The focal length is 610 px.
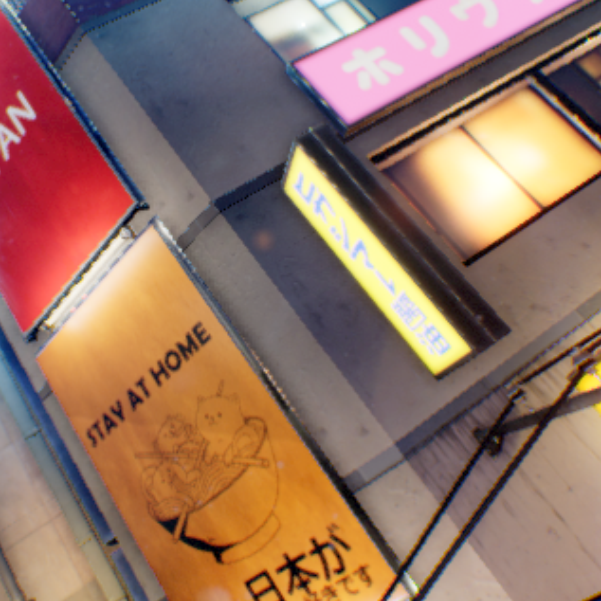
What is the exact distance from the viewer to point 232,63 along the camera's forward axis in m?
7.15

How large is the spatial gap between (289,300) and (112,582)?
23.2 ft

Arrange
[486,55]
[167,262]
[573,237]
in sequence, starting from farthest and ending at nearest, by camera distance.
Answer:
[486,55] → [573,237] → [167,262]

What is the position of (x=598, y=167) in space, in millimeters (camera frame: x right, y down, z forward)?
(3685, -1727, 8315)

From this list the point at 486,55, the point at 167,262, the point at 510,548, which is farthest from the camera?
the point at 486,55

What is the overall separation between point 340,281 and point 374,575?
2712 millimetres

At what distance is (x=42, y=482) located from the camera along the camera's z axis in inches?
421

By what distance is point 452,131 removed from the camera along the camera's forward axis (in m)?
8.14

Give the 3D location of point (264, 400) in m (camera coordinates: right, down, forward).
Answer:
(-0.40, 0.98, 6.12)

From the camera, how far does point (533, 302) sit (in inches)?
262

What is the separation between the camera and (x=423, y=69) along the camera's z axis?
7.42m

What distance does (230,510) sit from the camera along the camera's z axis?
6427 mm

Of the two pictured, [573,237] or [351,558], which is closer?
[351,558]

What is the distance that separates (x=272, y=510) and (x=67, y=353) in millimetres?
3137

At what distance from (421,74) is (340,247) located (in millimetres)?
2654

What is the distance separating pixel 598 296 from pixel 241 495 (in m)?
4.19

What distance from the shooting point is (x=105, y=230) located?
6802mm

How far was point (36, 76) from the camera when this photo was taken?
706 cm

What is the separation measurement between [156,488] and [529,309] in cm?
441

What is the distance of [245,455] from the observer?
6.28 metres

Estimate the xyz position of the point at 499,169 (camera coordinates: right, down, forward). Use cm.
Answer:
(243, -168, 803)

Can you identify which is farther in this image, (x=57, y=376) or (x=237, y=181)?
(x=57, y=376)

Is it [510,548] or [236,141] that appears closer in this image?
[510,548]
